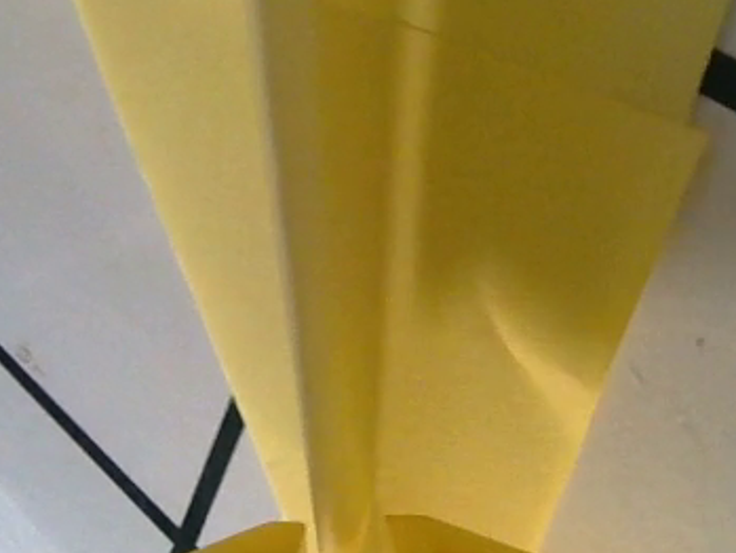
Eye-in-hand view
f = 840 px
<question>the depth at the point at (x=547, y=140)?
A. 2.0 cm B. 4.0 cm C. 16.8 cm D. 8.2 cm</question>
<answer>D</answer>
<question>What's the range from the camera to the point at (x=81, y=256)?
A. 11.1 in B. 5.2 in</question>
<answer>B</answer>
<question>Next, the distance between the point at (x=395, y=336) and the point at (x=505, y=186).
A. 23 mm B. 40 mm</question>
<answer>A</answer>
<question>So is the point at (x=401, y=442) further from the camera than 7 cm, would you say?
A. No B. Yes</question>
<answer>B</answer>
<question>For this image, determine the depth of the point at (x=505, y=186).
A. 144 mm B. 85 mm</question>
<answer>B</answer>
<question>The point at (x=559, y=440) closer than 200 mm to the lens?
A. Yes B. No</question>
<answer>A</answer>
